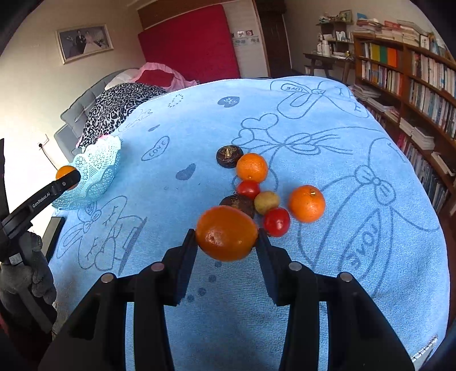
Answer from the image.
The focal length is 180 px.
Horizontally in the photo, is the path from the dark brown round fruit @ [241, 202] to the blue cartoon-print cloth @ [154, 191] to the right or to the left? -> left
As the image shows it, is the orange fruit @ [227, 233] left or right of the blue cartoon-print cloth @ [154, 191]? -> right
Estimate the width of the orange fruit @ [227, 233]: is it above 7 centimeters? -> nope
is the blue cartoon-print cloth @ [154, 191] left or right of the small red tomato @ [276, 222] in this picture? -> left
Which way does the small red tomato @ [276, 222] need to move relative to the camera to reach the blue cartoon-print cloth @ [154, 191], farther or closer? -> farther
With the camera as the reference point, is the blue cartoon-print cloth @ [154, 191] closer or farther than the orange fruit @ [227, 233]? -> farther
